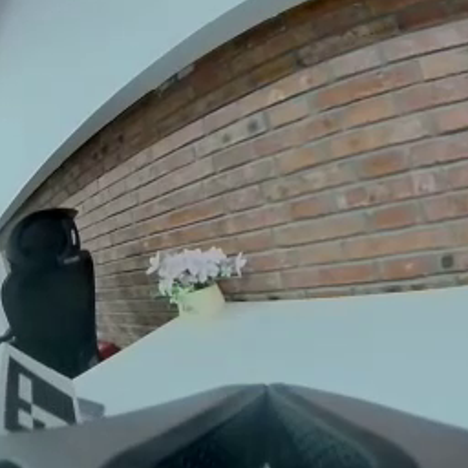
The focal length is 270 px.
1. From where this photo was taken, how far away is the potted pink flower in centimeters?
As far as I can tell, the potted pink flower is 66.6 cm from the camera.
